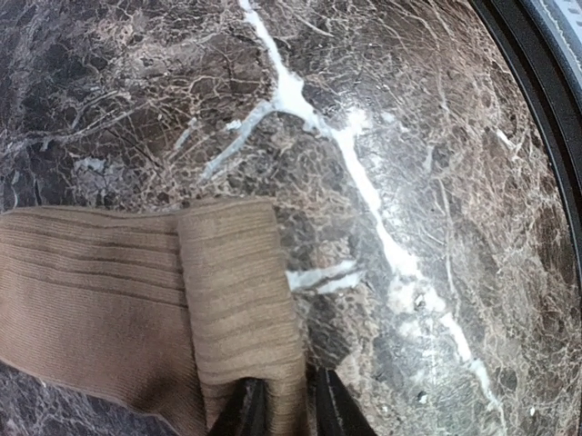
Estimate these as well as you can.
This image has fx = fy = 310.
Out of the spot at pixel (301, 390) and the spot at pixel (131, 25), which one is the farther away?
The spot at pixel (131, 25).
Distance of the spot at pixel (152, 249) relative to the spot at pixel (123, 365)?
Around 45 mm.
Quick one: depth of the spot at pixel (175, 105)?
Around 110 mm.
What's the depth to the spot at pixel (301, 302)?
Around 104 mm.
